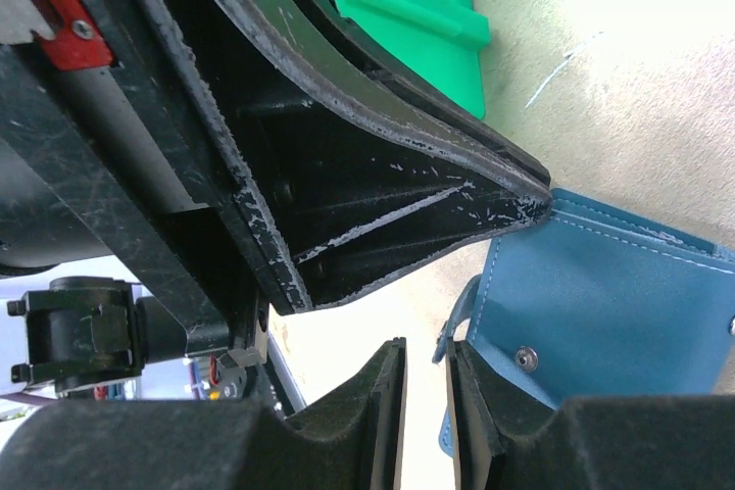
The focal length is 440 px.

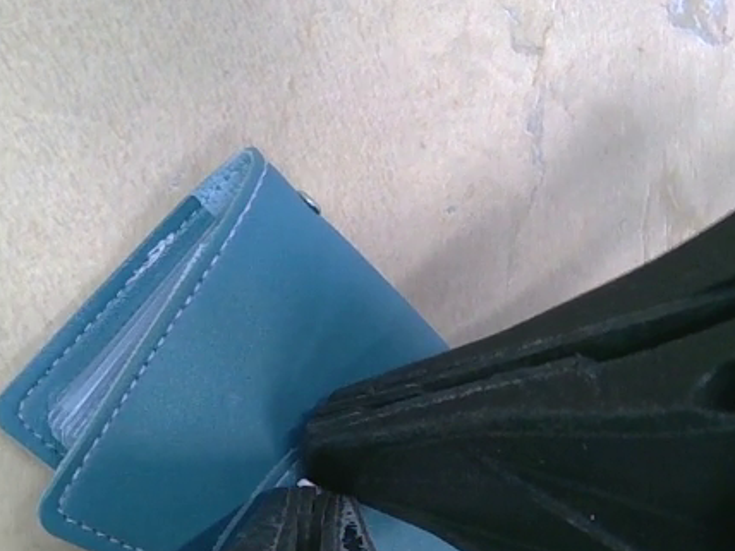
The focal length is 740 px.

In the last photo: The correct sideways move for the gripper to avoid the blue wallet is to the right.
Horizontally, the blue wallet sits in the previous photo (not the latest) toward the right.
